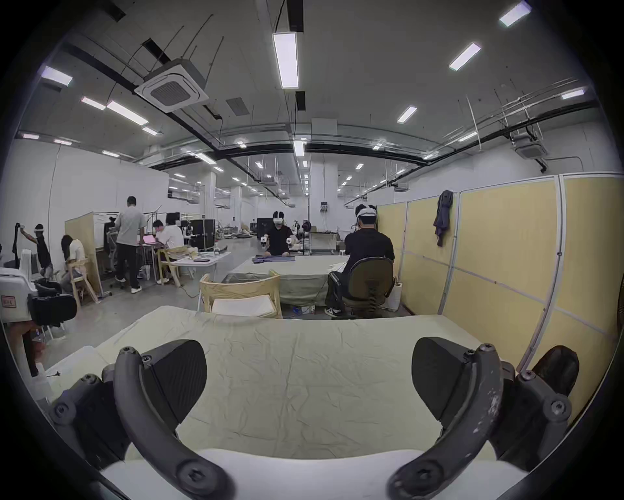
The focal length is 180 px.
Pixel x=355, y=131 appears at a camera distance of 654 cm.
Measured from the camera, pixel x=444, y=116 is 436 cm away.
The 3D distance between pixel x=444, y=116 and pixel x=452, y=171 comes to 264 cm.
From the viewpoint of this photo, pixel x=305, y=349 is 77 cm away.
The depth of pixel x=452, y=171 is 611 cm.
The distance from the camera to pixel x=429, y=178 is 759 cm.
From the viewpoint of this photo, pixel x=353, y=353 is 73 cm away.
